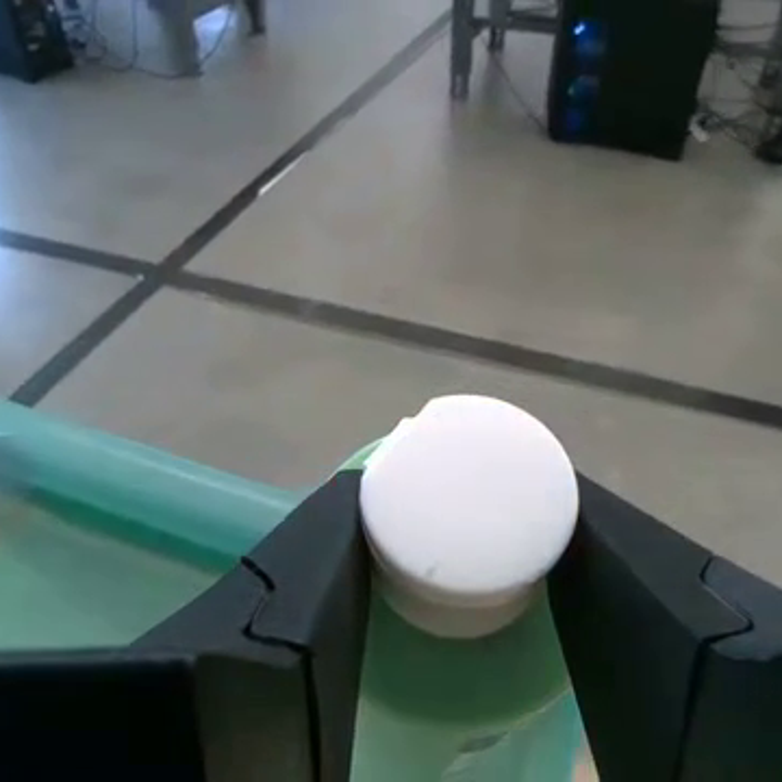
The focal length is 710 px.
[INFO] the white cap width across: 0.027 m
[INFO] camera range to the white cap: 0.081 m
